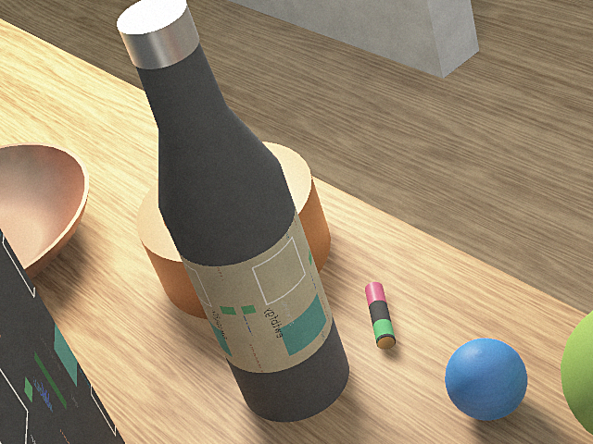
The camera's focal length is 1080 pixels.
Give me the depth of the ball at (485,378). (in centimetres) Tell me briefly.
Roughly 50.7 cm from the viewpoint.

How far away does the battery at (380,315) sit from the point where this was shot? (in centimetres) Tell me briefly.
The camera is 59.0 cm from the battery at (380,315).

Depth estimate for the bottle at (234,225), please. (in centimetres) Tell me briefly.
I'd estimate 47.8 cm.

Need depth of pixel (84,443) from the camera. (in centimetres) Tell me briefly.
Looks like 51.0 cm.

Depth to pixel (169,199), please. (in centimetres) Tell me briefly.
Looks like 48.2 cm.

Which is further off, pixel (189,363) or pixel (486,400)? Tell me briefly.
Pixel (189,363), it's more distant.

